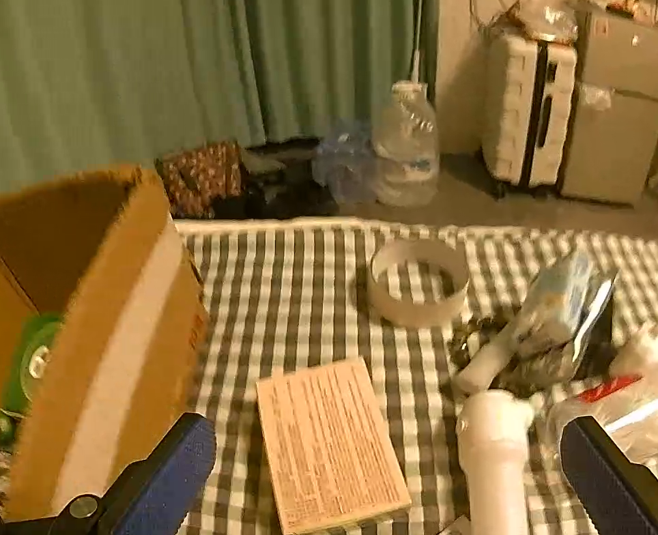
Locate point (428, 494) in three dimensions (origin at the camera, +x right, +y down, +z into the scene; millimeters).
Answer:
(55, 132, 214)

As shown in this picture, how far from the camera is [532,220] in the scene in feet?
4.58

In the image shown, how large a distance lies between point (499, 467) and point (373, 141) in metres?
1.35

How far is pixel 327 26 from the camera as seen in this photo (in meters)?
1.63

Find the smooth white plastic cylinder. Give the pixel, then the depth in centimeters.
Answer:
(496, 476), 19.2 centimeters

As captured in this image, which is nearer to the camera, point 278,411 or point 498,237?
point 278,411

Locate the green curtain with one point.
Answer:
(131, 2)

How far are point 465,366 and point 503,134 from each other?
1.32 m

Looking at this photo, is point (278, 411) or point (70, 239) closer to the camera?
point (278, 411)

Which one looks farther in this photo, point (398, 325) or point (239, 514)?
point (398, 325)

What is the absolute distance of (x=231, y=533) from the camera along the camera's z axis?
20.9cm

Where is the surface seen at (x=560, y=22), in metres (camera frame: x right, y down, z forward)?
(0.758, -0.879, 1.113)

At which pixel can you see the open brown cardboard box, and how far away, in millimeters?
(83,323), 165 millimeters

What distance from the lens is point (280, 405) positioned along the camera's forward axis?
0.24 metres

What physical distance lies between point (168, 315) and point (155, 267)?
0.03m

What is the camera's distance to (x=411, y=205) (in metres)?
1.49

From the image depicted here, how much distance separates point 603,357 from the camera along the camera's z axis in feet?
0.79

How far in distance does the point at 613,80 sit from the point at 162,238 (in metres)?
1.52

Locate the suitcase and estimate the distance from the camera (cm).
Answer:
(530, 111), 127.3 cm

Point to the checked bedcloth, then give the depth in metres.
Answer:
(302, 268), 0.361 metres

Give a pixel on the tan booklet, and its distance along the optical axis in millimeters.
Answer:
[332,439], 221 millimeters

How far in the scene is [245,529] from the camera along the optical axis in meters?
0.21

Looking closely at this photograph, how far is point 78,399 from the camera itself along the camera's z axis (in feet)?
0.50
